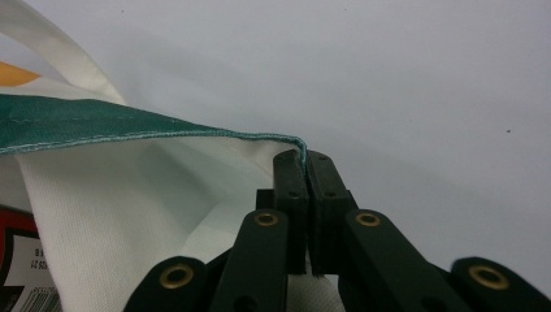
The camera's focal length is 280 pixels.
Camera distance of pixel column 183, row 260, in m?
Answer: Roughly 0.060 m.
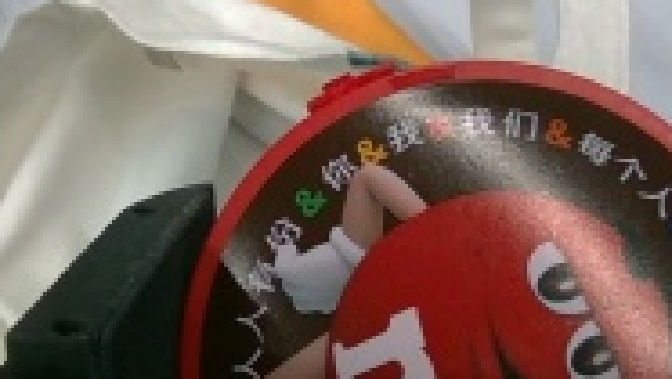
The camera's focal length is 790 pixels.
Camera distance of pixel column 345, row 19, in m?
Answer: Roughly 0.274 m.
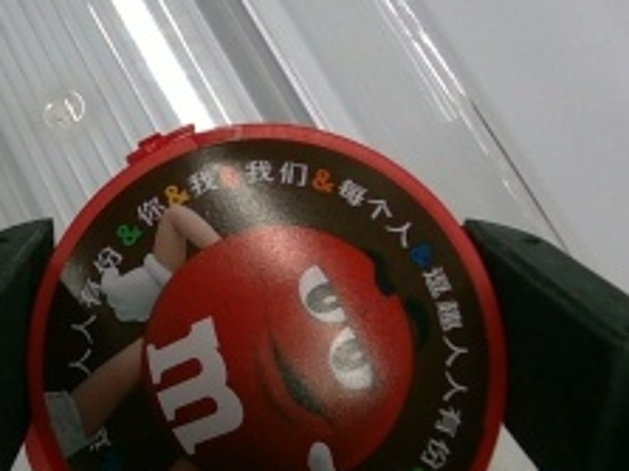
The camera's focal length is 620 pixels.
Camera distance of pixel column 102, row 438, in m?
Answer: Roughly 0.076 m.
